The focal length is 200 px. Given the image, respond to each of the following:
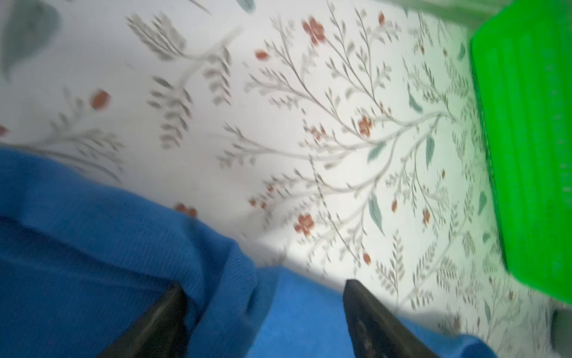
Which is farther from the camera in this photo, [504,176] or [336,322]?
[504,176]

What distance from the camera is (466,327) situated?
0.21 m

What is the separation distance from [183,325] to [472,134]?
0.33 metres

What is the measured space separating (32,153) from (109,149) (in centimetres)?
2.4

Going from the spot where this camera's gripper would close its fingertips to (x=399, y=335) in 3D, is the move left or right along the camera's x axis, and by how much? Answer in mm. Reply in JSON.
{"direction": "right", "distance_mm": 40}

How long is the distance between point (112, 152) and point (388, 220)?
189mm

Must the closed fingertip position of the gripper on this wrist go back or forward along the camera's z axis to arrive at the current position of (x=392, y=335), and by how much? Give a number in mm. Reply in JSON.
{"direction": "back", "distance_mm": 33}

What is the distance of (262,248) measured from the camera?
0.386ft

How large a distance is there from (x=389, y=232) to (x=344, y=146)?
8.0cm

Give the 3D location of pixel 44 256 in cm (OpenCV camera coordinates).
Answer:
(-8.2, 2.7, 7.3)

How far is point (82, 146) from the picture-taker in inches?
3.35

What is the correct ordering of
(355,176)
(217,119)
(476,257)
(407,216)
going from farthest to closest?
(476,257) → (407,216) → (355,176) → (217,119)

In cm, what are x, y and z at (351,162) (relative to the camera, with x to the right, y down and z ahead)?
(6.1, -1.0, 15.0)

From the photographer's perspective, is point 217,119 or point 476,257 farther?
point 476,257

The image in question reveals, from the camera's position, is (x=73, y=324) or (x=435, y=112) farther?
(x=435, y=112)

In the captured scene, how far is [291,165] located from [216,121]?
0.05 m

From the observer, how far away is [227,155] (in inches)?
4.37

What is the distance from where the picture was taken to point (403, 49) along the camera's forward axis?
0.18m

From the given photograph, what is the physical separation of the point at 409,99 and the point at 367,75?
5.6cm

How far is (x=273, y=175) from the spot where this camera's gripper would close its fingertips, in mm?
59

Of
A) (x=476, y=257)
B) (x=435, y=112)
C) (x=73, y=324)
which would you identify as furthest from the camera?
(x=476, y=257)

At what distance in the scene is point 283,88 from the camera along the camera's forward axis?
5.02 inches

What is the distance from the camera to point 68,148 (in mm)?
83

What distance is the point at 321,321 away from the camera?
0.398 ft

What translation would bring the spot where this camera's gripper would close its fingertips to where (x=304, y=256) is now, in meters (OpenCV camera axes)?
(0.023, -0.003, 0.035)

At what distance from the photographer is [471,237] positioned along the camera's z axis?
0.728 feet

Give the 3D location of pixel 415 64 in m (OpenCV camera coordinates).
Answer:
(0.139, -0.100, 0.190)
